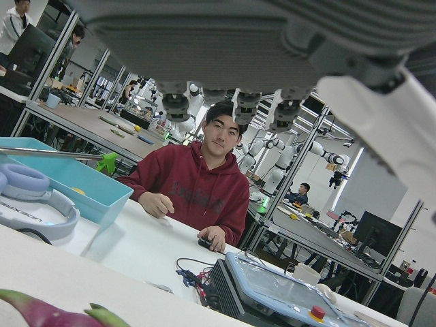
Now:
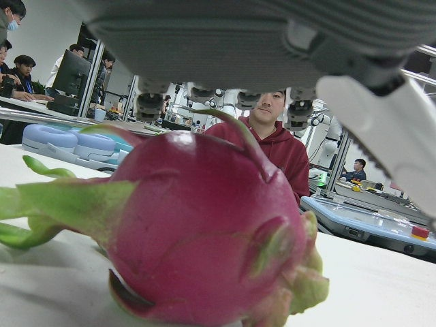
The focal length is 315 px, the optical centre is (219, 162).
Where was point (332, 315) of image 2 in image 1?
out of view
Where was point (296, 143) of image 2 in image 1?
[241, 178]
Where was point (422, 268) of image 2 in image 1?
out of view
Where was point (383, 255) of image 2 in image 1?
out of view
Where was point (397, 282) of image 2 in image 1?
out of view
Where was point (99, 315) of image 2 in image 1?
out of view
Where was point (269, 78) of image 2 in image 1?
on the gripper
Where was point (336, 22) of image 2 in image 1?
on the gripper
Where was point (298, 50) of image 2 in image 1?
on the gripper
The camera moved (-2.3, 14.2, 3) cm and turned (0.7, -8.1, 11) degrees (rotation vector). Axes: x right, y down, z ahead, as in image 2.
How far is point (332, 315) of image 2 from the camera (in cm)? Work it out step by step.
Match in image 1: out of view, so can't triangulate
Depth by eye ≈ 23.1 cm
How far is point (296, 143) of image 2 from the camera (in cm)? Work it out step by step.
Match in image 1: (241, 178)
Lens distortion: small
With the camera's turn undone = (241, 178) rotated by (-0.7, 8.1, -11) degrees = (289, 173)
Shift in y = 173 − 143 = 30 px
Pixels from centre = 173 − 162 = 11 px
Depth = (focal length × move down − pixels from centre × move ahead) / shift = (315 × 14.2 − 11 × 3) / 30 = (4473 − 33) / 30 = 4440 / 30 = 148.0 cm
